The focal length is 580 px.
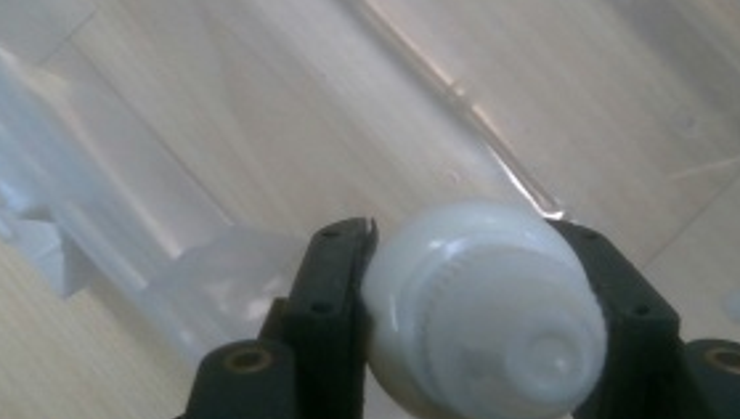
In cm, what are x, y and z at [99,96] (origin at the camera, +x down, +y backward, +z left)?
(-4.3, -22.6, 10.3)

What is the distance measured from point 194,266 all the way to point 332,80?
87mm

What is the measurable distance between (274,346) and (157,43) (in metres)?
0.19

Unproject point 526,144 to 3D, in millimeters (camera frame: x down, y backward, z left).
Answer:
(-24, -213, -59)

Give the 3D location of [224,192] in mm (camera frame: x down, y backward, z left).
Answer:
(-6, -220, 54)

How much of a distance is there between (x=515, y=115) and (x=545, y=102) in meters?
0.01

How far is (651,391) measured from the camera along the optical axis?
0.07 metres

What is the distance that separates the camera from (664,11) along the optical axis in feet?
0.70

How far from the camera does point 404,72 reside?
218 millimetres

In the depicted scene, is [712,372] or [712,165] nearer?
[712,372]

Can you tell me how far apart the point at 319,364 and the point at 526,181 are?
0.513 feet

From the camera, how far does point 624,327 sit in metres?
0.07

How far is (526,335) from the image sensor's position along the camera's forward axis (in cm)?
6.3

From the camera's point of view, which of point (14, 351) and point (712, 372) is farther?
point (14, 351)

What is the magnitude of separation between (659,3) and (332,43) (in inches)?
4.88

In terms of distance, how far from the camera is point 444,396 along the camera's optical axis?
0.07m

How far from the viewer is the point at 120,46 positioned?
227mm

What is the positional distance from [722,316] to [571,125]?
0.295 ft

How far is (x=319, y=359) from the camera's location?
0.242 ft

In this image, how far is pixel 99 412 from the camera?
0.22 m

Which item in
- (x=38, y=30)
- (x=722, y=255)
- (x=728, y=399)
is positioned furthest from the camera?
(x=38, y=30)

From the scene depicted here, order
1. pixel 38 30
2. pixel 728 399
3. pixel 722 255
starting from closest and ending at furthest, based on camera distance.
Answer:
pixel 728 399 → pixel 722 255 → pixel 38 30

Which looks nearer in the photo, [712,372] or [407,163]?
[712,372]
